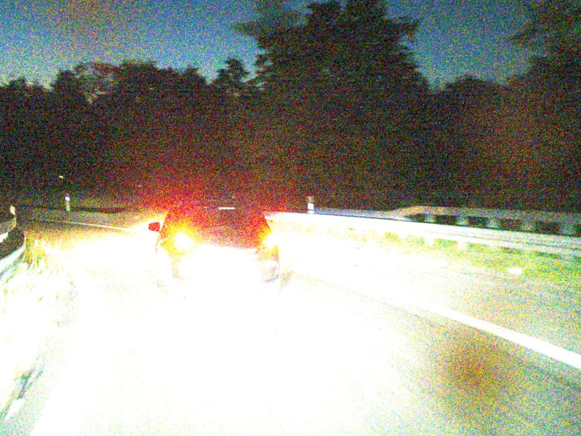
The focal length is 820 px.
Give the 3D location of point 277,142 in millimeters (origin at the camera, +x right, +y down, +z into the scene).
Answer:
(-518, -2897, 32846)

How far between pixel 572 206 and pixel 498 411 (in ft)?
161

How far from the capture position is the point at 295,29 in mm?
31689

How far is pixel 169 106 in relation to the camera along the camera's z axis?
45599 millimetres

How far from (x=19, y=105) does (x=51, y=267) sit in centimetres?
5440

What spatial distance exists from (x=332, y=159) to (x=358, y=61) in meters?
4.06

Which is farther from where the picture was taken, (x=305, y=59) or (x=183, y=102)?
(x=183, y=102)

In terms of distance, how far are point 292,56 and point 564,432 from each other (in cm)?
2758

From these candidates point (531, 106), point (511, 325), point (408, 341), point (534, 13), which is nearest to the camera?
point (408, 341)

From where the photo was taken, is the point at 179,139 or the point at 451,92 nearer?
the point at 179,139

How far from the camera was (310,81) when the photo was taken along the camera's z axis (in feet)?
100

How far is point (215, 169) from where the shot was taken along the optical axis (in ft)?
256

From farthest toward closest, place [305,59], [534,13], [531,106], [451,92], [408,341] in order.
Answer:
1. [451,92]
2. [531,106]
3. [305,59]
4. [534,13]
5. [408,341]

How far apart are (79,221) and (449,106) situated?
39691 millimetres

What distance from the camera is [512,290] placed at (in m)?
13.9

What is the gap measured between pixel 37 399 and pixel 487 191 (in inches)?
2069

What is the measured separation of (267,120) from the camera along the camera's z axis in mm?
32911

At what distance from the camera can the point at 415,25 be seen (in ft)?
110

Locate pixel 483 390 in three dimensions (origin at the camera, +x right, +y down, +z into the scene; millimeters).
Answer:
(1688, 1435, 7245)

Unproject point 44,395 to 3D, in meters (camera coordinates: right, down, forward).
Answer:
(-2.19, 1.50, 7.21)

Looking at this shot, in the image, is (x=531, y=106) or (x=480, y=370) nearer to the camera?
(x=480, y=370)

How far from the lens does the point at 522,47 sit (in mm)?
17364

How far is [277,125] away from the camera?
32.2 m
